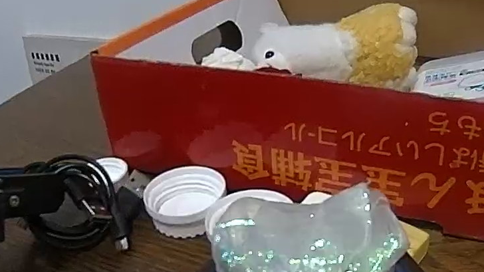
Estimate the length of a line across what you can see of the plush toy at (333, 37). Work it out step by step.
Actual size: about 11.3 cm
Opposite edges: (262, 28), (416, 49)
Size in pixels = sqrt((416 - 262)^2 + (49 - 28)^2) = 155 px
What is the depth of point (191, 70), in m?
0.22
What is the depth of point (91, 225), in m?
0.22
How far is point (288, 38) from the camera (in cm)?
34.0
